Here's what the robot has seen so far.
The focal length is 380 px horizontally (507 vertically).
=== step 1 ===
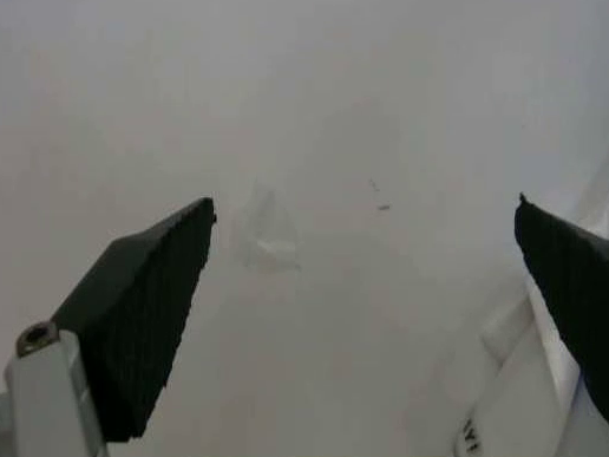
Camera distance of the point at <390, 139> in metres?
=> 0.381
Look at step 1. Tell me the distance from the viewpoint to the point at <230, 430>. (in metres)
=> 0.455
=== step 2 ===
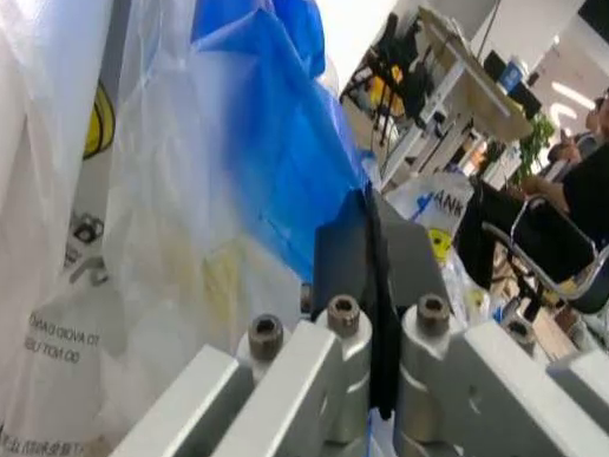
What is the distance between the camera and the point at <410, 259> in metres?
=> 0.107
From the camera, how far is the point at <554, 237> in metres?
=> 1.663
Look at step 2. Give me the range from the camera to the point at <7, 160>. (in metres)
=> 0.158
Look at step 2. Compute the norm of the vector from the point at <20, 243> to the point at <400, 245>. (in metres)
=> 0.186
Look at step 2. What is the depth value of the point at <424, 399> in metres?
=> 0.088
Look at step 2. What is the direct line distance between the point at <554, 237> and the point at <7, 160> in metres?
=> 1.961
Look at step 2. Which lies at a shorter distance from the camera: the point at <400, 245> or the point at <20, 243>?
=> point at <400, 245>
